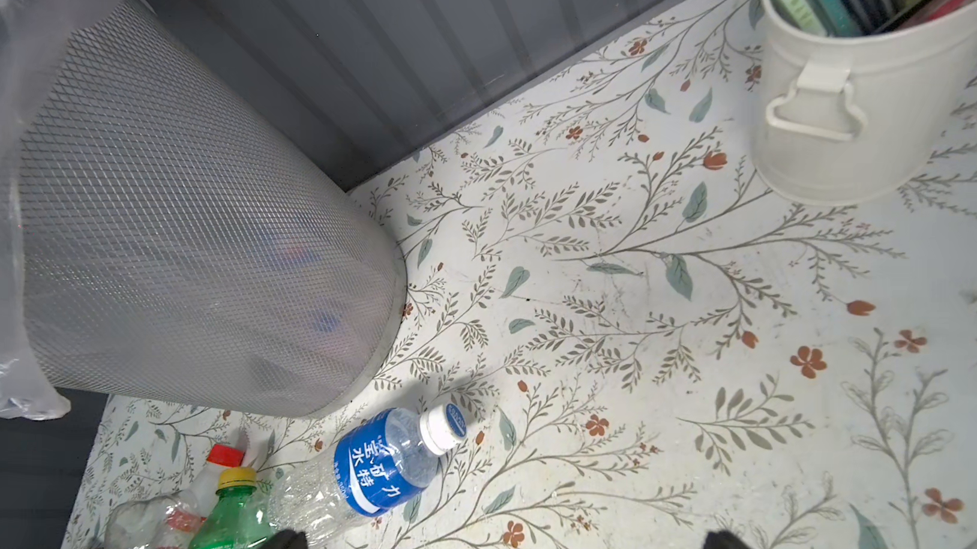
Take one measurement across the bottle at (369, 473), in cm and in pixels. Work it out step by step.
Actual span ≈ 5.9 cm
Edges: (345, 436), (391, 507)
Span in the image = √((391 - 345)² + (507 - 436)²) = 85 px
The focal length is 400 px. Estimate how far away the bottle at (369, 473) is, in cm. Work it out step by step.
Depth = focal length × actual span / span in the image = 400 × 5.9 / 85 = 27.8 cm
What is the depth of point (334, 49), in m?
0.402
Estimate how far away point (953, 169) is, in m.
0.230
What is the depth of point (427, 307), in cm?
38.7
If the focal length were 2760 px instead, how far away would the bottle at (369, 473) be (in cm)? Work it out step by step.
Depth = focal length × actual span / span in the image = 2760 × 5.9 / 85 = 191.6 cm
